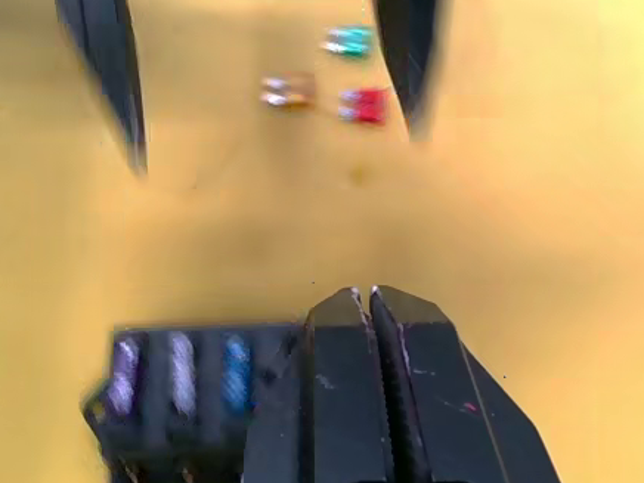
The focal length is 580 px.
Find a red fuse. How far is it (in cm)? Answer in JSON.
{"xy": [361, 107], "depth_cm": 24.2}
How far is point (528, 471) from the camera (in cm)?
6.1
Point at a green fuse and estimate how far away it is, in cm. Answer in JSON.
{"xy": [349, 43], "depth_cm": 25.9}
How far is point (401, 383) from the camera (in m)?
0.070
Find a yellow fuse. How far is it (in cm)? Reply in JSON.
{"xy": [285, 92], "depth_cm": 24.7}
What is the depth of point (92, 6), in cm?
14.4
